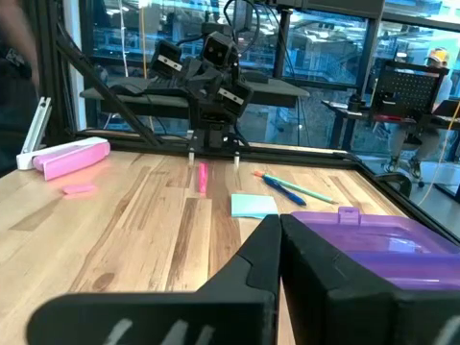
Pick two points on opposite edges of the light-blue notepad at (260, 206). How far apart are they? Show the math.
Physical size ≈ 7.7 cm
Edge pixels: (231, 206), (276, 206)
Size in the image = 276 − 231 = 45 px
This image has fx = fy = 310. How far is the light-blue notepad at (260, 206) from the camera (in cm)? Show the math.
Distance = focal length × physical size / size in the image = 310 × 7.7 / 45 = 53.0 cm
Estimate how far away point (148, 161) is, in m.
0.671
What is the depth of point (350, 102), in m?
2.577
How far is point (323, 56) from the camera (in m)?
3.609
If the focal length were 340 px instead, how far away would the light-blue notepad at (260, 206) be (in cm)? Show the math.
Distance = focal length × physical size / size in the image = 340 × 7.7 / 45 = 58.2 cm
